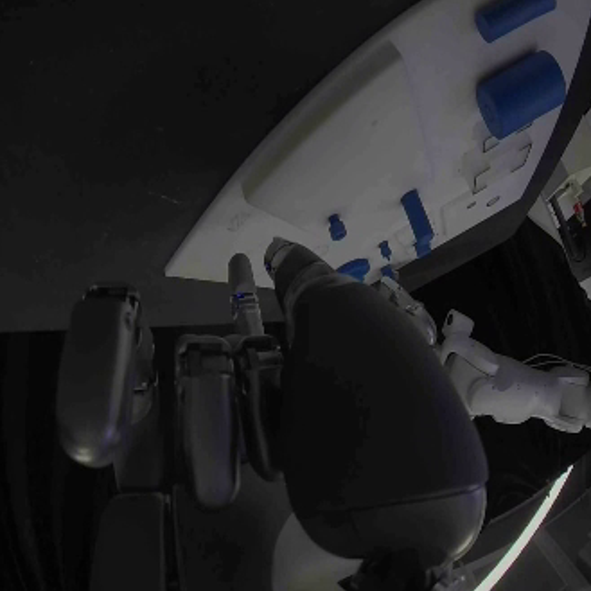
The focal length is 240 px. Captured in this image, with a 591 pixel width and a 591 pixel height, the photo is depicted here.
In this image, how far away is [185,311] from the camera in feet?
0.986

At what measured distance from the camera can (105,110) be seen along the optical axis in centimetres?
8.1

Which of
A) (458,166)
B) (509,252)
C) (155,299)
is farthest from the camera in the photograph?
(509,252)

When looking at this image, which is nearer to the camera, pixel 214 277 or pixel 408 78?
pixel 408 78

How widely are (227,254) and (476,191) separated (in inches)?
10.15

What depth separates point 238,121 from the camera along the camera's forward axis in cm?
11.8

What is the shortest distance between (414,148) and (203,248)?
17.3cm

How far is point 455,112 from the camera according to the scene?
0.134 metres

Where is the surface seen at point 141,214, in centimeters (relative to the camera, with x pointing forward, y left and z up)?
(14.4, 10.8, 4.7)

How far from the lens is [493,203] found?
0.894ft

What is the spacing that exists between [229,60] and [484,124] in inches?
7.62

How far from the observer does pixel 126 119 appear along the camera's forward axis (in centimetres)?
9.1

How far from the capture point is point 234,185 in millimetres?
146

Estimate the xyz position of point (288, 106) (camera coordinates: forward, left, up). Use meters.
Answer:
(0.119, 0.004, 0.084)

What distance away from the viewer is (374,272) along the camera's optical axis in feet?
1.345

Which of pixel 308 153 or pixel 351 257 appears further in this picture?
pixel 351 257

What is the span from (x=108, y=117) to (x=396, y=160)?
173mm

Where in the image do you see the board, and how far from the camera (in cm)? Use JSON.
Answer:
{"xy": [410, 133], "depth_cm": 12.9}
